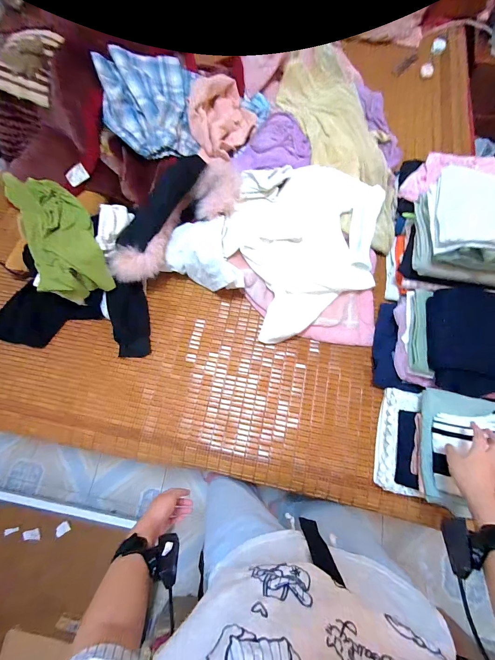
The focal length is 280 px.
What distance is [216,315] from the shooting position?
88.7cm

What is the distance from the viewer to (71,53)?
2.868 feet

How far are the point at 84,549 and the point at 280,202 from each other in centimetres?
151.9

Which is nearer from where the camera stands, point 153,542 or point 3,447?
point 153,542

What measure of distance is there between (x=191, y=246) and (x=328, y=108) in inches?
29.02

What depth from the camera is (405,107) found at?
1.192m

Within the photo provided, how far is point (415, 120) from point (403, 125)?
4.7 centimetres

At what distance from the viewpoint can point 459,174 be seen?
792 millimetres

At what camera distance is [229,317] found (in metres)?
0.884

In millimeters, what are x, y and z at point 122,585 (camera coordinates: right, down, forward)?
(-165, 338, 373)

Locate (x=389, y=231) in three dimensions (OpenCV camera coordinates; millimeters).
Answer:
(460, -317, 913)

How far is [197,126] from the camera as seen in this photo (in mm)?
933

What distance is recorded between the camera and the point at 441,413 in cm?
63.4

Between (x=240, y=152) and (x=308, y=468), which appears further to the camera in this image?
(x=240, y=152)

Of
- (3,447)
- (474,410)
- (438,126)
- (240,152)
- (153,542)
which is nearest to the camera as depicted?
(153,542)

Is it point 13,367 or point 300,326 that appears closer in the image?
point 300,326

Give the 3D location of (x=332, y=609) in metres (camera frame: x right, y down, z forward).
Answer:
(0.083, 0.272, 0.274)

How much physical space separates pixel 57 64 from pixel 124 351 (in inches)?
34.86

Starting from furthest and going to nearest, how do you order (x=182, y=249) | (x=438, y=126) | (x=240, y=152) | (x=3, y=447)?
(x=3, y=447) → (x=438, y=126) → (x=240, y=152) → (x=182, y=249)

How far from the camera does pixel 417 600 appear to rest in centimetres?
39.4

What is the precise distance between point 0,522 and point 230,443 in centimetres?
109.0

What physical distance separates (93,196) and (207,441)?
88.1 centimetres

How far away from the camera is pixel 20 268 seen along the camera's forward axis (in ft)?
3.185
